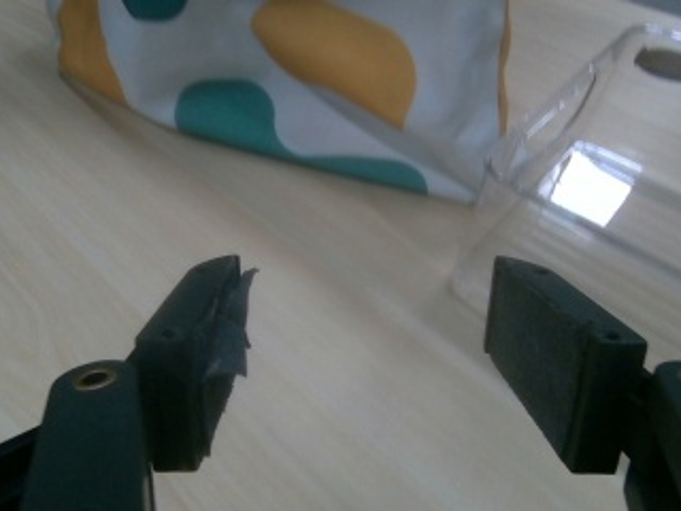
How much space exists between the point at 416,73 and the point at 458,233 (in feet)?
0.289

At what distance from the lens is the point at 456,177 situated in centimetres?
25.2

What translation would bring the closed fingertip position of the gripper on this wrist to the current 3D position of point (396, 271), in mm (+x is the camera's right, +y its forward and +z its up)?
(25, 132, -2)

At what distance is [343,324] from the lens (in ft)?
0.736

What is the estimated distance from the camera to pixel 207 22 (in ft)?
0.836

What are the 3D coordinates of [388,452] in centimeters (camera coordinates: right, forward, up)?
(1.9, 19.0, -8.1)

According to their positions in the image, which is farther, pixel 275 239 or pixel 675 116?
pixel 675 116

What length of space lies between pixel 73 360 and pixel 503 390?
196mm

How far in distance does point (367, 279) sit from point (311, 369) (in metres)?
0.057

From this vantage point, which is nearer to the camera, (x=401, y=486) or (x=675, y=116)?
(x=401, y=486)

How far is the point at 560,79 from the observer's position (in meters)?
0.361

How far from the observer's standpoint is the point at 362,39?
0.778ft

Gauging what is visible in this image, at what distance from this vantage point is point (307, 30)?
0.240 metres

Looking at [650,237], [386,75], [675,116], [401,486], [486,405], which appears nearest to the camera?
[401,486]

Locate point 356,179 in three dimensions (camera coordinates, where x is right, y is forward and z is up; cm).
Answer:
(1.0, 28.4, 4.6)

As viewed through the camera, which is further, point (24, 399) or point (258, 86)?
point (258, 86)

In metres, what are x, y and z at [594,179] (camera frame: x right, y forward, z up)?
(0.158, 0.292, 0.047)

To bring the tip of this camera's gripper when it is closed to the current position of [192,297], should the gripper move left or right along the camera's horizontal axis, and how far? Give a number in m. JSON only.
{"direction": "left", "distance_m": 0.031}

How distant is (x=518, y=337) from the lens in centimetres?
9.0

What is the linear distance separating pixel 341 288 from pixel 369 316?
0.021 metres

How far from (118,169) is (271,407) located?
185mm

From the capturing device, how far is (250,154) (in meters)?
0.297

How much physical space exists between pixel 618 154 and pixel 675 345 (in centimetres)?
14.1

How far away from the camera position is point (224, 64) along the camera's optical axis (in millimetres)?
267

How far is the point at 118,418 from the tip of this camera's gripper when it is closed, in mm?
66

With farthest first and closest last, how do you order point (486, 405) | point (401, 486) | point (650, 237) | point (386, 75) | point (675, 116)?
point (675, 116), point (650, 237), point (386, 75), point (486, 405), point (401, 486)

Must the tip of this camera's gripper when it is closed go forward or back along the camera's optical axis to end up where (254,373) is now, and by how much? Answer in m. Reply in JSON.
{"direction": "forward", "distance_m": 0.096}
